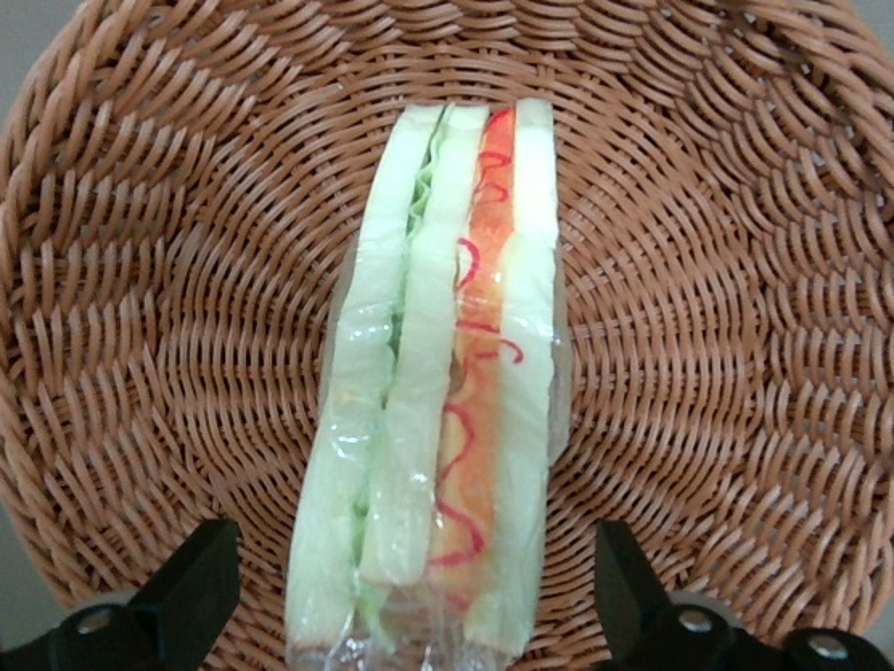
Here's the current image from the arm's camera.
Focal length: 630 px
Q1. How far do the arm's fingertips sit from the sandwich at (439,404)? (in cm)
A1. It's 5.3 cm.

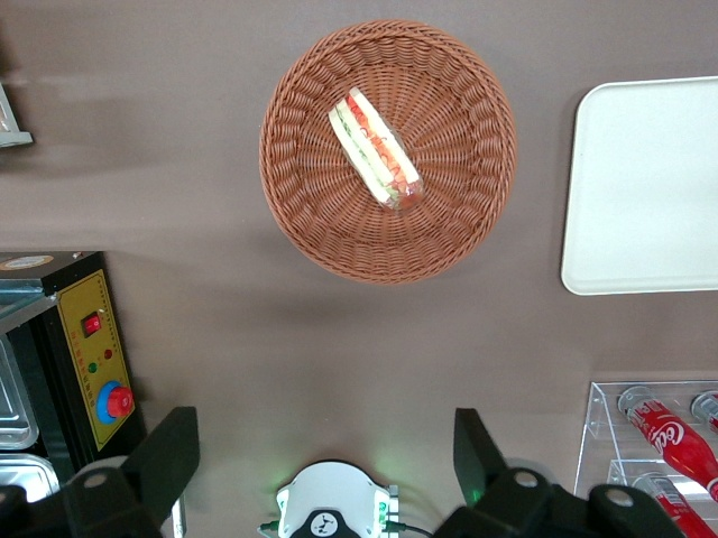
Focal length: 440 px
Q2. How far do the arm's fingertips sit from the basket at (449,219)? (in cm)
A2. It's 42.8 cm.

